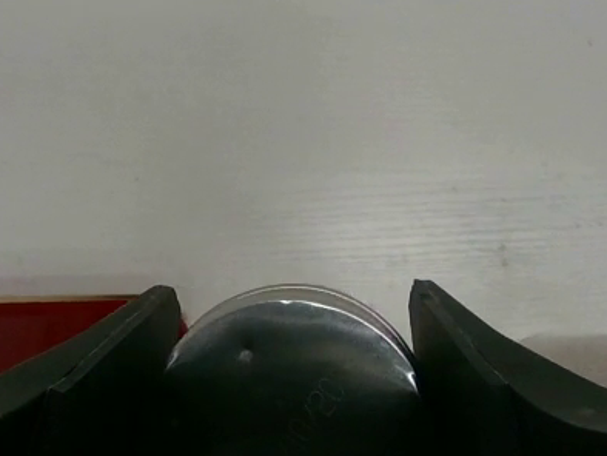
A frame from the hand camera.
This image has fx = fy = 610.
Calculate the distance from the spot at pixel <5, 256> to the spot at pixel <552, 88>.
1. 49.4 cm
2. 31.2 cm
2. 31.2 cm

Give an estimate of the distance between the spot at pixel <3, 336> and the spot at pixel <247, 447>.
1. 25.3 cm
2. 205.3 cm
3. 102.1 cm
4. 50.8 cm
1. 25.3 cm

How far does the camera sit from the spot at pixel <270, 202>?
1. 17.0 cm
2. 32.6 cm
2. 32.6 cm

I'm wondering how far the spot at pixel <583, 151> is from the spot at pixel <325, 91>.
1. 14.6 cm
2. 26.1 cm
1. 14.6 cm

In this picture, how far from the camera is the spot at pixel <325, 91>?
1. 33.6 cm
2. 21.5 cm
1. 33.6 cm

